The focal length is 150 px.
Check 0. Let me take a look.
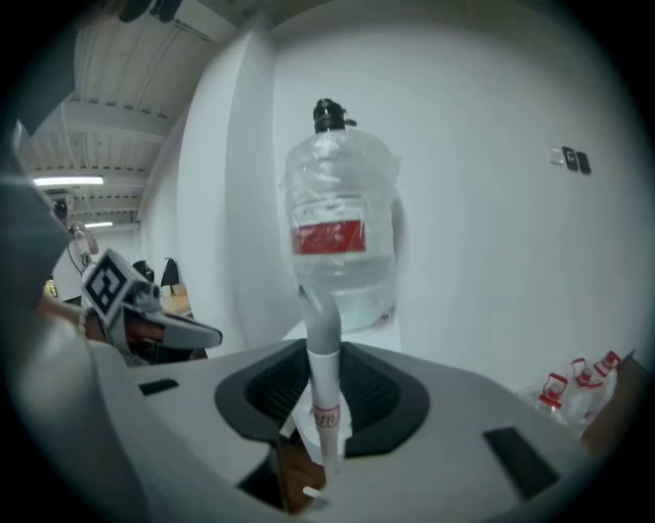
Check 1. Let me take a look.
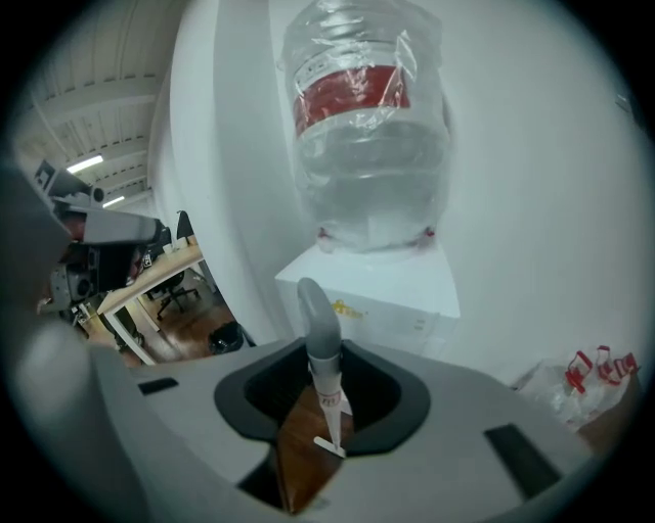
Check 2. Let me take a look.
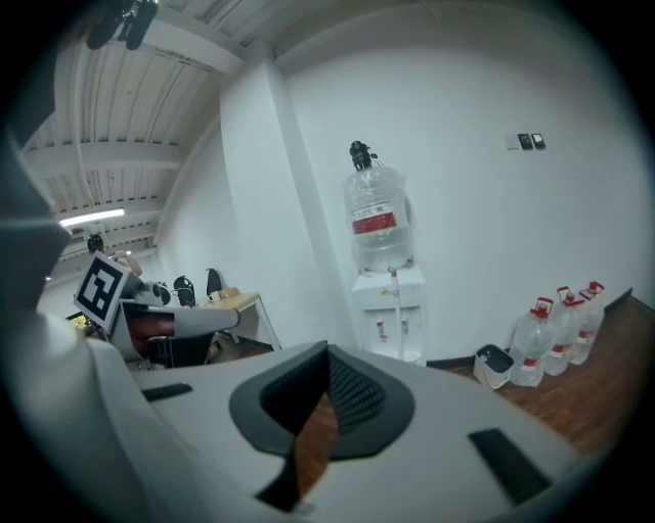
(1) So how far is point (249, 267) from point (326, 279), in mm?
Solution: 903
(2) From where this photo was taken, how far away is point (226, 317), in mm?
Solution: 151
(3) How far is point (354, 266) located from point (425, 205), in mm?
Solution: 516
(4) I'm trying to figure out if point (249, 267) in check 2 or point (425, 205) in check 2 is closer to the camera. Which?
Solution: point (425, 205) in check 2
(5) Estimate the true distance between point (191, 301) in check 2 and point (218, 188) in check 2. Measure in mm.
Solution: 1648
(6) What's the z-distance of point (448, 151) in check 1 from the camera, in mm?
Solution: 153
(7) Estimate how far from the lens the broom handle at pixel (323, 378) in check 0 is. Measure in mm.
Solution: 95
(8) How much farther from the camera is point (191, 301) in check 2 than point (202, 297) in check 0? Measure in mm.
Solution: 1202
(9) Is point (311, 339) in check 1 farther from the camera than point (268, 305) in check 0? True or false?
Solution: false
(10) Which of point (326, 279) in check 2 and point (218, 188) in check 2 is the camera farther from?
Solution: point (218, 188) in check 2
